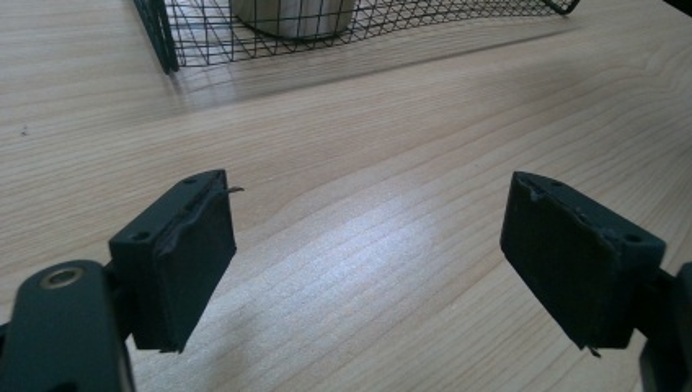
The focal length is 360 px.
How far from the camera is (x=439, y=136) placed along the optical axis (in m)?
0.210

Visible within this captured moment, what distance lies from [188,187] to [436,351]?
0.362ft

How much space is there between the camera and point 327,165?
18.1cm

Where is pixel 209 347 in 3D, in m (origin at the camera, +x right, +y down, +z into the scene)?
(-0.048, 0.053, 0.125)

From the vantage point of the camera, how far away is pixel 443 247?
166 mm

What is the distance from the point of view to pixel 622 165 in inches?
8.95

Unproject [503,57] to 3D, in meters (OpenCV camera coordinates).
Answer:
(0.123, -0.108, 0.275)

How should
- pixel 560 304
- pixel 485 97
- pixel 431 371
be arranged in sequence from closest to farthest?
pixel 560 304, pixel 431 371, pixel 485 97

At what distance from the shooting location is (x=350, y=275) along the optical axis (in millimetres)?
150

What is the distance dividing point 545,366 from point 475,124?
139 millimetres

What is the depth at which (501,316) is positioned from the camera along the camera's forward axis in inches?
6.01

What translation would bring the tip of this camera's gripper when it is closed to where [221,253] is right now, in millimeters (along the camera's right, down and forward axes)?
(-45, 14, -12)

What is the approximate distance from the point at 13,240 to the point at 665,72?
1.532 ft

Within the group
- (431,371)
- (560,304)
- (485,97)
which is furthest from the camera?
(485,97)

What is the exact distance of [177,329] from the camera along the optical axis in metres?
0.075

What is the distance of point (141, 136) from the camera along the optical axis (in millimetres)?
170

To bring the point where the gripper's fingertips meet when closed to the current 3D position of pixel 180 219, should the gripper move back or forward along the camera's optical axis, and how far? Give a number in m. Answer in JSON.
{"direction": "back", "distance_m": 0.033}

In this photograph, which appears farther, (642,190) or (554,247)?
(642,190)

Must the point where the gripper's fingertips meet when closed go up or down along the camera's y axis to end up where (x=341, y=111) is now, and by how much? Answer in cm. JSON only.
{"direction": "up", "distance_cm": 5.1}

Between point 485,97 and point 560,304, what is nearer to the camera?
point 560,304

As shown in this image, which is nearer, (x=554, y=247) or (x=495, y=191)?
(x=554, y=247)

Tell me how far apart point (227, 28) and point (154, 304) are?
0.685 feet

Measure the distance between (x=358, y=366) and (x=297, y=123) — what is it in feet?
0.408

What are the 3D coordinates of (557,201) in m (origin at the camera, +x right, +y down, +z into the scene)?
(0.048, 0.001, 0.080)

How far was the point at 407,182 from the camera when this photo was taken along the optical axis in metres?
0.185

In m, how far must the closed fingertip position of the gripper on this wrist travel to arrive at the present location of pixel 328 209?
0.058

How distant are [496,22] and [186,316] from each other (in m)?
0.336
